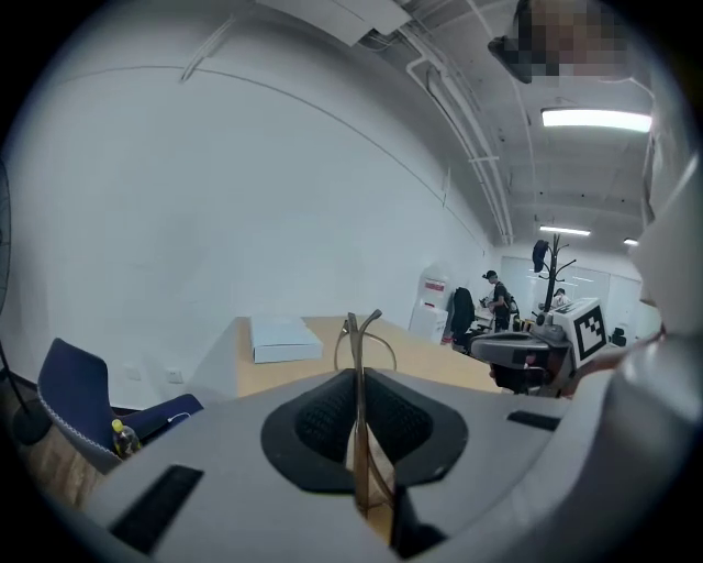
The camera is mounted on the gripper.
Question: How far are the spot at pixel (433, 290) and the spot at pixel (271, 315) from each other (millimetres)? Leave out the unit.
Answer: 1516

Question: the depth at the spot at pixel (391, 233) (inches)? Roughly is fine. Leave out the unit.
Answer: 54

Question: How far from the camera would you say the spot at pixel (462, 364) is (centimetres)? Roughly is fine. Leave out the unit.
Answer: 67

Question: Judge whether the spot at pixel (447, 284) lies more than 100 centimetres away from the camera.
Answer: Yep.

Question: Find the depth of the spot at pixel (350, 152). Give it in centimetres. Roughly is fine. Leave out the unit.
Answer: 101

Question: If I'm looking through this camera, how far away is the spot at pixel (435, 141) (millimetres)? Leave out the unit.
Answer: 1616

